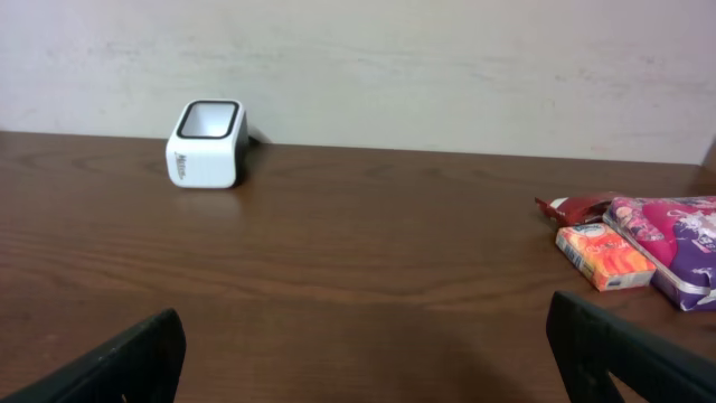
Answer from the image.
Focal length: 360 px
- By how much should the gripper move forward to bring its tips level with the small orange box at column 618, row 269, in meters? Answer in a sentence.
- Along the gripper's pointing direction, the small orange box at column 618, row 269 lies ahead of the fingertips by 0.209 m.
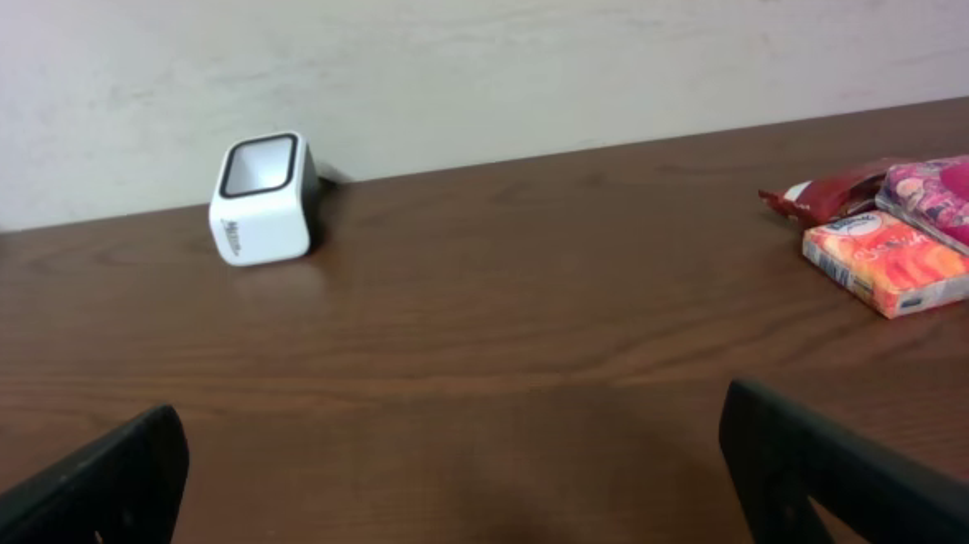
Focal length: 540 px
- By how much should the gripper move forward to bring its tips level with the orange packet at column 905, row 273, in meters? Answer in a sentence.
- Along the gripper's pointing direction, the orange packet at column 905, row 273 lies ahead of the fingertips by 0.207 m.
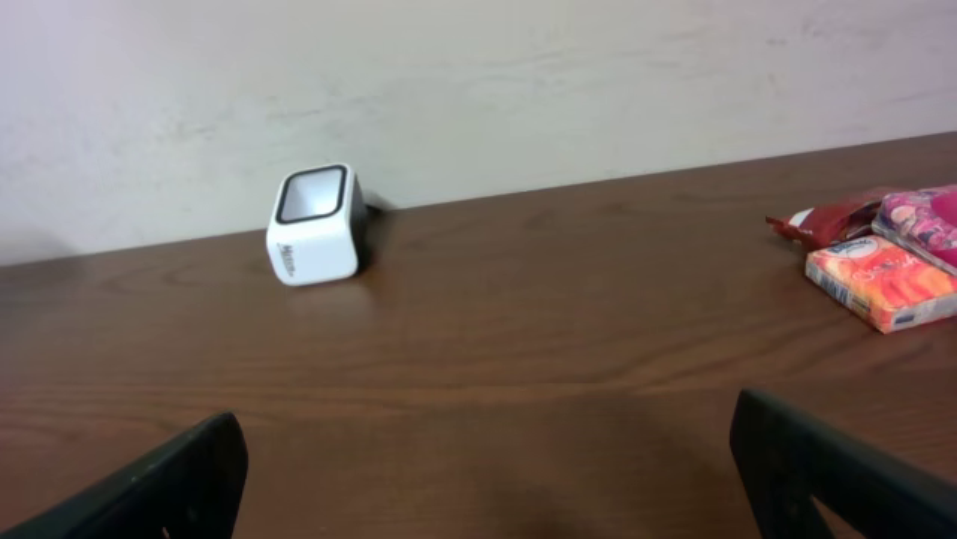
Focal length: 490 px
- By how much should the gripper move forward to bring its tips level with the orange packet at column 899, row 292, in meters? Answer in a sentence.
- Along the gripper's pointing direction, the orange packet at column 899, row 292 lies ahead of the fingertips by 0.207 m.
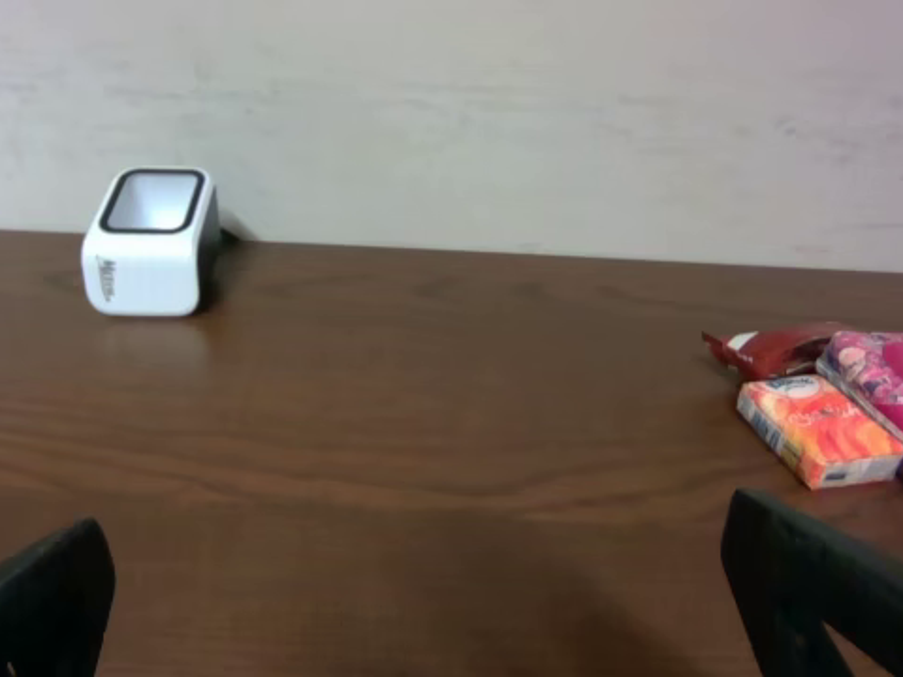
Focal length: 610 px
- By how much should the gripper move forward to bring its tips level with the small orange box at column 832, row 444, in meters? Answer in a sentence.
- Along the gripper's pointing direction, the small orange box at column 832, row 444 lies ahead of the fingertips by 0.214 m.
